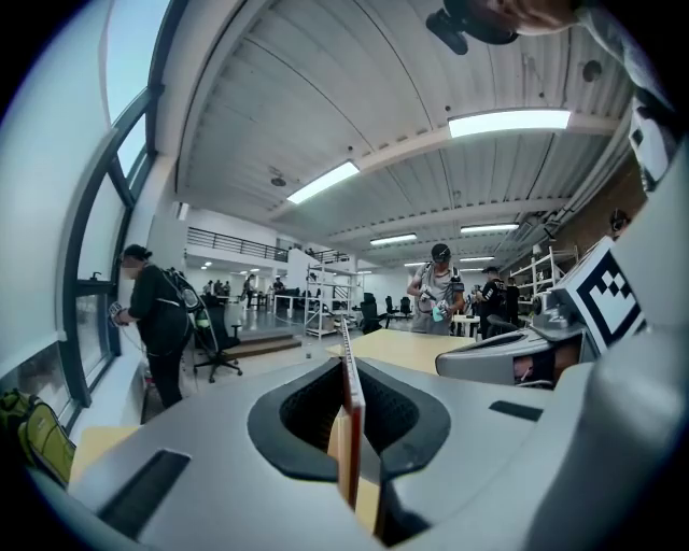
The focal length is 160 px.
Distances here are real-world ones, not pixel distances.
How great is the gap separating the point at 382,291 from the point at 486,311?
11.867ft

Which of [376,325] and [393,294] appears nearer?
[376,325]

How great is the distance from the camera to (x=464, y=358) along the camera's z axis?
119mm

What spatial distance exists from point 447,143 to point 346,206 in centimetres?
205.9

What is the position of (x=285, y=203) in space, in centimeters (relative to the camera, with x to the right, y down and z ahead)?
(-107.5, -145.3, 282.7)

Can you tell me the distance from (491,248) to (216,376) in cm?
721.3

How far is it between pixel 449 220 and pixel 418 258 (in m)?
2.236

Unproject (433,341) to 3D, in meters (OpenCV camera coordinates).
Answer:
(0.800, 0.542, 1.280)

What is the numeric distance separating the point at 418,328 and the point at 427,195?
2218 millimetres

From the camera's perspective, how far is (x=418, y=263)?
4.979 m

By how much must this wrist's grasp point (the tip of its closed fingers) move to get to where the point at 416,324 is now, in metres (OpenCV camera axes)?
(0.809, 0.438, 1.579)

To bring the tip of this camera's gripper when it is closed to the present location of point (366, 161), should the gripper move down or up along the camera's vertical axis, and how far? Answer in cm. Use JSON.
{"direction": "up", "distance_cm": 150.1}

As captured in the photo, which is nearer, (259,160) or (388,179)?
(259,160)

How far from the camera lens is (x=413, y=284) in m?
1.765

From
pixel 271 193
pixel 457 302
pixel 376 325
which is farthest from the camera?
pixel 376 325

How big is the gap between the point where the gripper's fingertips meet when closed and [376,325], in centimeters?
313.5

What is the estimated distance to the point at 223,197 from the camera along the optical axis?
97.63 inches

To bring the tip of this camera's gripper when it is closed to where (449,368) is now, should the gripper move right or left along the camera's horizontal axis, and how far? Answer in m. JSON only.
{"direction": "right", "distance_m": 0.094}

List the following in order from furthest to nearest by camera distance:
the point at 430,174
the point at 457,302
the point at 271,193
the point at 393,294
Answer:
the point at 393,294 > the point at 271,193 > the point at 430,174 > the point at 457,302

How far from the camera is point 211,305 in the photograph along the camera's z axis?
2045 millimetres

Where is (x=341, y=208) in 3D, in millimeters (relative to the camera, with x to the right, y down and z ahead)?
(-16, -1442, 3081)

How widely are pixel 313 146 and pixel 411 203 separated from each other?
2000 mm

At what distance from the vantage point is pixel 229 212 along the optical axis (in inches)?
105.10

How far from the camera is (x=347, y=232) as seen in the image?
428.3 centimetres

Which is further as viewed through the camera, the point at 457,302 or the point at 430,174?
the point at 430,174

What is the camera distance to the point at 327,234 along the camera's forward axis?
14.654ft

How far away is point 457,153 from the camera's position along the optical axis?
1.449 m
